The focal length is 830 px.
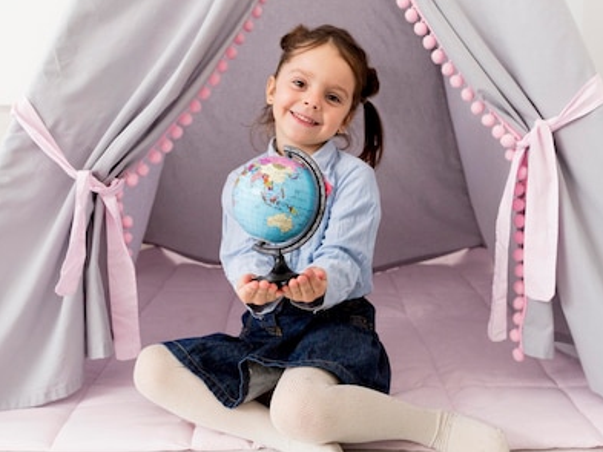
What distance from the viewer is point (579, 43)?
4.99ft

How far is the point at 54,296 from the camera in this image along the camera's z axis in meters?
1.65

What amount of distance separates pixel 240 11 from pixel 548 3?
0.58 m

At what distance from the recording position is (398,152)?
2.60m

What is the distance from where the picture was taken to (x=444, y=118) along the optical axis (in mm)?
2594

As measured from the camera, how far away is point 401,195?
2.62 metres

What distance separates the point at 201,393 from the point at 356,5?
1432 mm

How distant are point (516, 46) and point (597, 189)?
1.00 feet

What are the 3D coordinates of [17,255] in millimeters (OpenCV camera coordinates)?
(-551, 57, 1607)

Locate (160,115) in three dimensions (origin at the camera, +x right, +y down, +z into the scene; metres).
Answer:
(-0.28, -0.22, 1.62)

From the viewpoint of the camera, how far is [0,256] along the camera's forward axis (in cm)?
159

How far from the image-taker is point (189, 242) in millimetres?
2660

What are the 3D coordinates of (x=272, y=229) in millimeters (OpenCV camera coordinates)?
(-47, 5, 1324)

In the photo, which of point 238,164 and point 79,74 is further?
point 238,164

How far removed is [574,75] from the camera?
4.99 feet

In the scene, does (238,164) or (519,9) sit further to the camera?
(238,164)

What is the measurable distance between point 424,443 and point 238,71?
4.70 ft

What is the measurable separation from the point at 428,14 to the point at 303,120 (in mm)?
314

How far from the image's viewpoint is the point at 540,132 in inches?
61.3

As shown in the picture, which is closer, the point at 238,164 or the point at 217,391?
the point at 217,391

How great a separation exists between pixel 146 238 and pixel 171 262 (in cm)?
13
